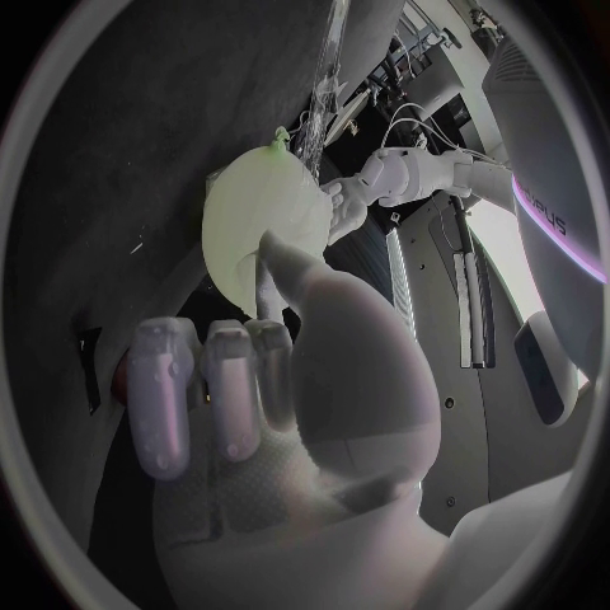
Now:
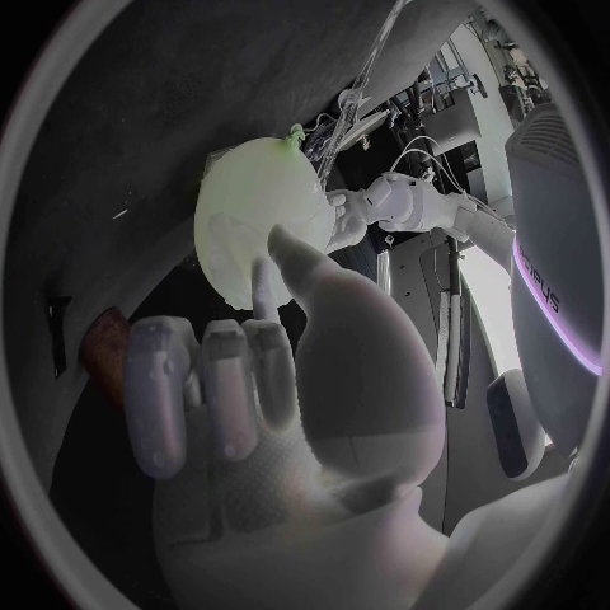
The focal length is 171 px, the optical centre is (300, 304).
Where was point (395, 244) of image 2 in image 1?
[402, 220]
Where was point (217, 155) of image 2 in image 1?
[214, 176]
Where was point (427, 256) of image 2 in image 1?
[435, 223]
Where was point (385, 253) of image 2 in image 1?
[393, 232]
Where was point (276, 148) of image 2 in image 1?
[264, 155]
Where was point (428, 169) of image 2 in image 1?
[420, 136]
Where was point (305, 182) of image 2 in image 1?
[297, 181]
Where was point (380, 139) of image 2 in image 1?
[367, 120]
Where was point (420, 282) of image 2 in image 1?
[432, 252]
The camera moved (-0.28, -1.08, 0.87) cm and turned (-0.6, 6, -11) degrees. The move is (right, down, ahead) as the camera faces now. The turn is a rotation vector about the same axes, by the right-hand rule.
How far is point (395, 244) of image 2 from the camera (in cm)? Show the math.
Match in image 1: (402, 220)
Lens distortion: too large to triangulate
Depth by eye ≈ 236.2 cm
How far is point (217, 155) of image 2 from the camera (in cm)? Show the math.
Match in image 1: (214, 176)
Lens distortion: too large to triangulate
Depth by eye ≈ 14.2 cm
